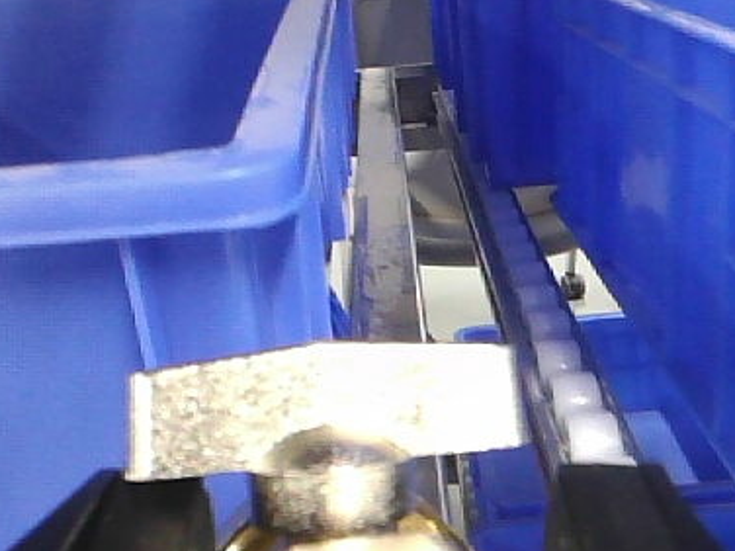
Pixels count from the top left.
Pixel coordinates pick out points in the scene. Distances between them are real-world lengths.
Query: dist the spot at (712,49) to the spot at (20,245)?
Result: Approximately 24.8 centimeters.
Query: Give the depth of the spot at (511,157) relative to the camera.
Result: Approximately 68.3 centimeters.
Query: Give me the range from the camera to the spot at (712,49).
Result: Approximately 34.3 centimeters.
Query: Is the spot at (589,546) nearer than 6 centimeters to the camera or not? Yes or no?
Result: No.
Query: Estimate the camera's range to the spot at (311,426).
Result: Approximately 10.3 centimeters.
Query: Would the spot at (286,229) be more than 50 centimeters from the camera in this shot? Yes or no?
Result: No.
